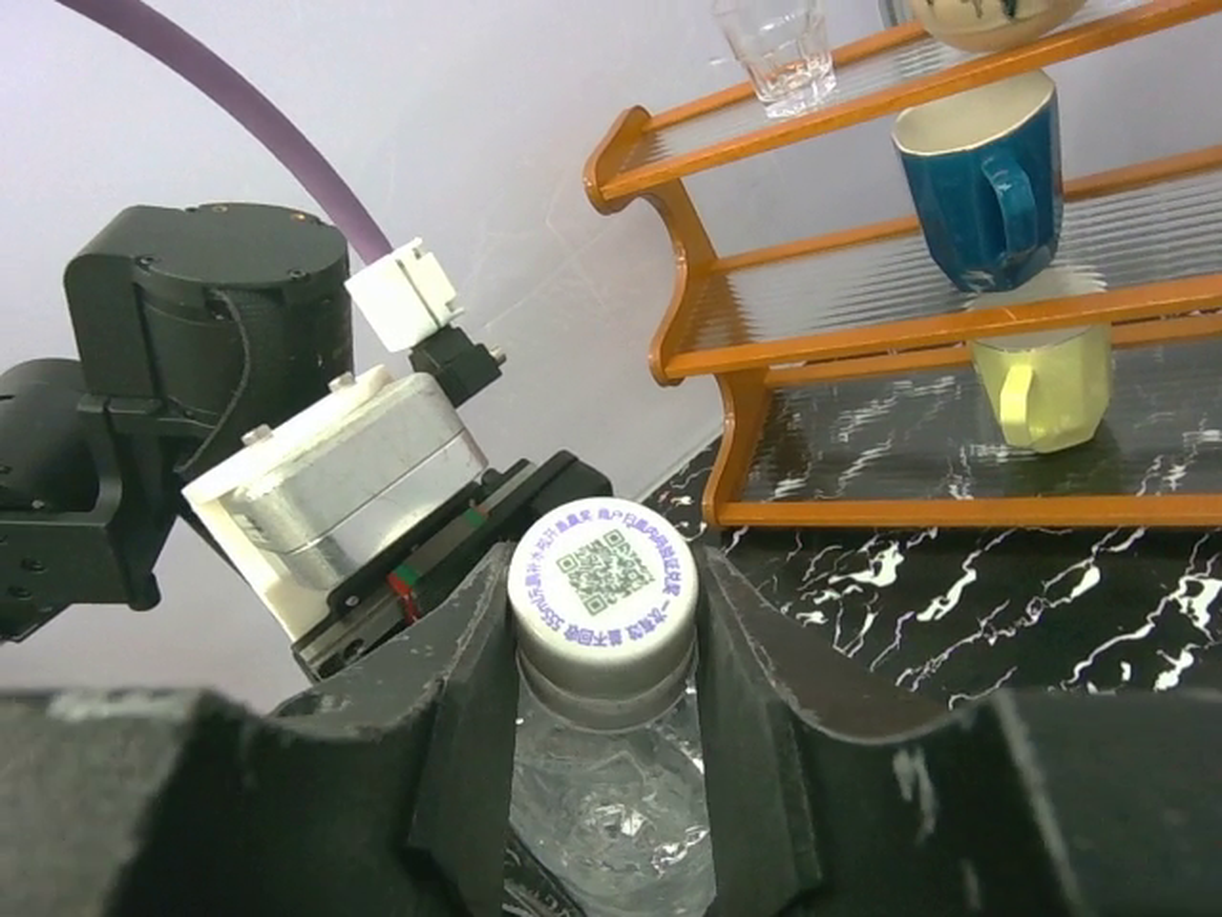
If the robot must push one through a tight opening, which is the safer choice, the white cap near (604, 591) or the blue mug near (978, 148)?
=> the white cap
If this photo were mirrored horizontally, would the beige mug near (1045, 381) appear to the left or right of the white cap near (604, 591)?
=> left
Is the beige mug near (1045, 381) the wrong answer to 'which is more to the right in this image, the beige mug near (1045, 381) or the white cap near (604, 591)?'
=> no
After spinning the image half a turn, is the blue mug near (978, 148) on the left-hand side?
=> yes
